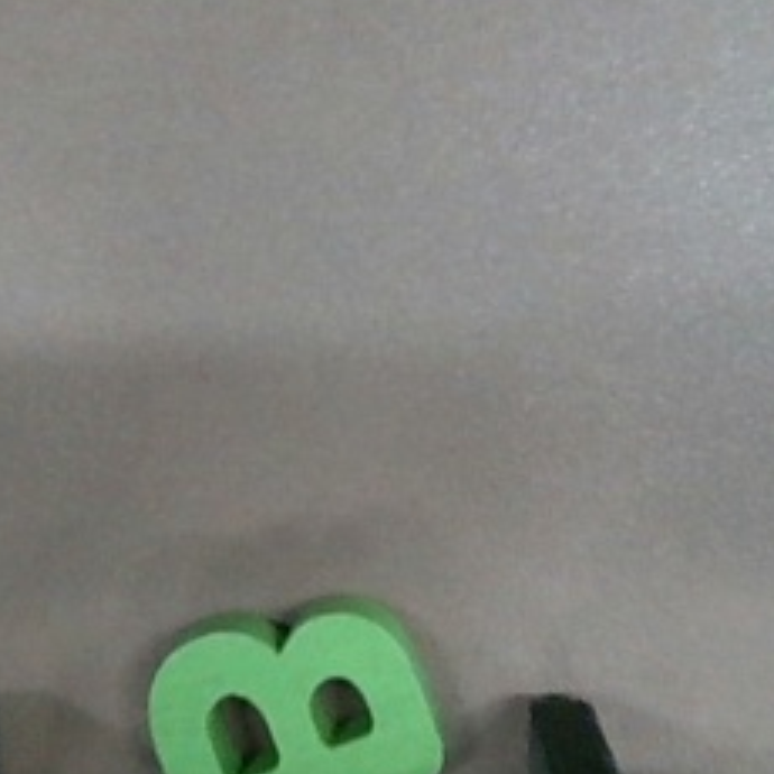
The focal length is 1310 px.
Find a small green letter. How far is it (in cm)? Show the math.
Location: (287, 731)
Edges: (159, 762), (421, 666)
Size in the image = √((421 - 159)² + (762 - 666)²) = 279 px
Physical size ≈ 3.4 cm
Distance = focal length × physical size / size in the image = 1310 × 3.4 / 279 = 16.0 cm
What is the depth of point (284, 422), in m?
0.158
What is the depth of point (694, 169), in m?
0.154
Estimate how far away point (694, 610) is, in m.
0.153
